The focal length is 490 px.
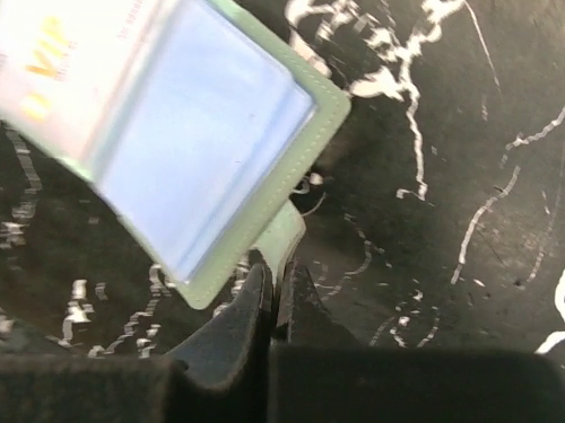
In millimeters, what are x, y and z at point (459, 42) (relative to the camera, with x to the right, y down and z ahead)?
(63, -61, 172)

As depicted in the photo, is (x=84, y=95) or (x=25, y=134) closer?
(x=84, y=95)

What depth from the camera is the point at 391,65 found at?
0.181m

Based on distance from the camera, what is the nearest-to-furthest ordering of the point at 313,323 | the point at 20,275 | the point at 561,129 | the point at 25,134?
the point at 313,323, the point at 561,129, the point at 25,134, the point at 20,275

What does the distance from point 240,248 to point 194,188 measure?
0.029 m

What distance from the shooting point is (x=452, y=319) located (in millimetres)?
206

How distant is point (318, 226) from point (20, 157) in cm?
14.5

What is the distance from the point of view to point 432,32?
6.83 inches

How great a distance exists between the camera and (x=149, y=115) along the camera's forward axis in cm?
19.3

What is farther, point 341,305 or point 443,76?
point 341,305

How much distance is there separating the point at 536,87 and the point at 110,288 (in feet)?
0.687

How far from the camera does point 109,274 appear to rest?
0.804 ft

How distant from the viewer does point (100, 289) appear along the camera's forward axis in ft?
0.818

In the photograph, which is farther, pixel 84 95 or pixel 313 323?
pixel 84 95

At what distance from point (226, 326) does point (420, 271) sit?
0.129m

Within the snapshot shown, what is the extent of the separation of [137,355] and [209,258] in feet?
0.322

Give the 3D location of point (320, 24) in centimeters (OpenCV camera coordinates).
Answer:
(1.4, -7.0, 18.3)

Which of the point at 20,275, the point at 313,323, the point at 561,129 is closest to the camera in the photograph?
the point at 313,323

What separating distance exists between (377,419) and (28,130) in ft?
0.748

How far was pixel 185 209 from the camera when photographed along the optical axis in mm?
193

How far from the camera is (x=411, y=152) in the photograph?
0.189m

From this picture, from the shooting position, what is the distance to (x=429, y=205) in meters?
0.193

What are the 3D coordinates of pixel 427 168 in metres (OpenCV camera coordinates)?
(0.057, -0.017, 0.189)
